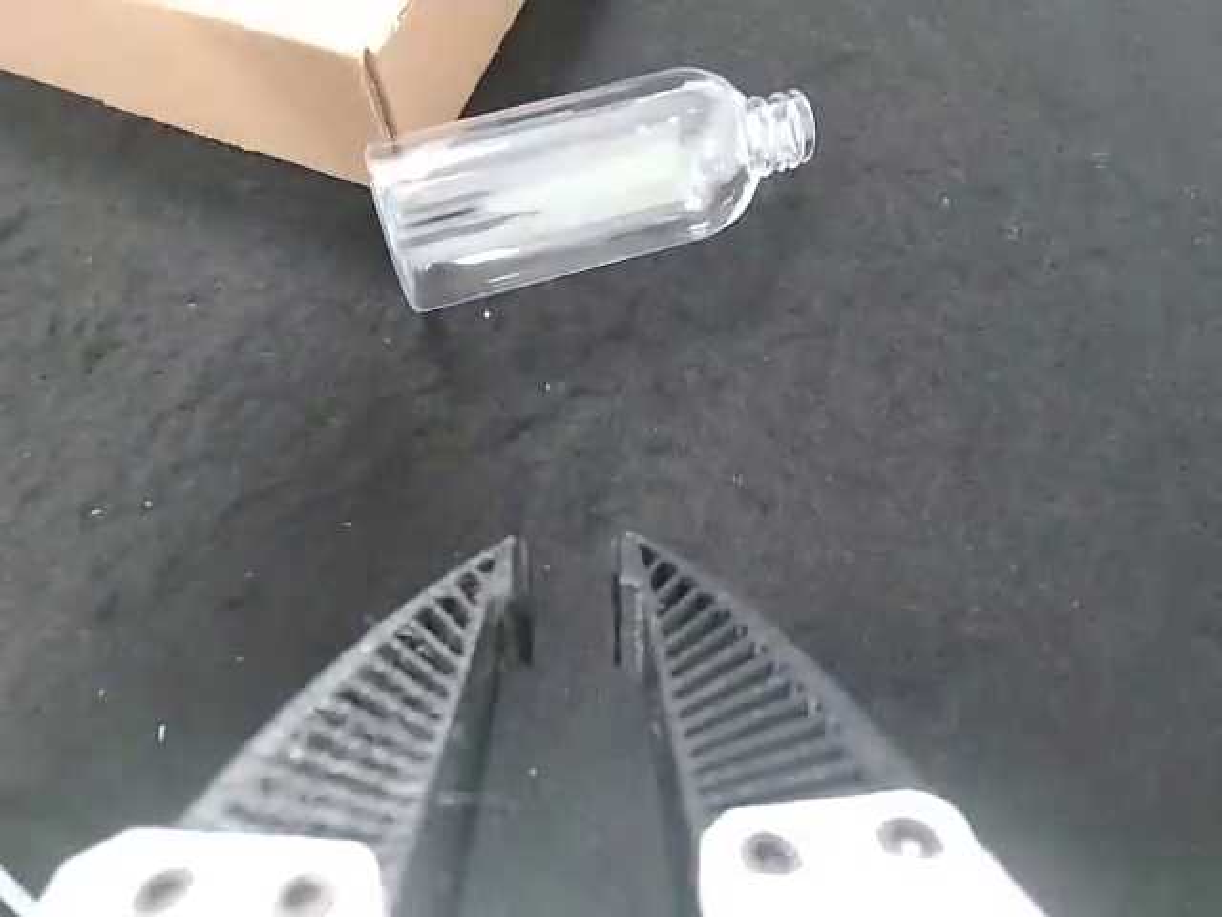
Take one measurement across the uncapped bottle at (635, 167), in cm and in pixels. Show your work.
Real size ≈ 11.1 cm
Edge pixels: (384, 230), (814, 123)
Apparent size = √((814 − 384)² + (230 − 123)²) = 443 px
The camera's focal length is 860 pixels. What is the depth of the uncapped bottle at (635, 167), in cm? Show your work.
Depth = focal length × real size / apparent size = 860 × 11.1 / 443 = 21.5 cm
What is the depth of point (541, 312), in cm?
23.0
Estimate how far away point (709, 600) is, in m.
0.124
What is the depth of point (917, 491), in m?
0.211
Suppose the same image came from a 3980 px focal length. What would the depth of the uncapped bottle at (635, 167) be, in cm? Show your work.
Depth = focal length × real size / apparent size = 3980 × 11.1 / 443 = 99.7 cm
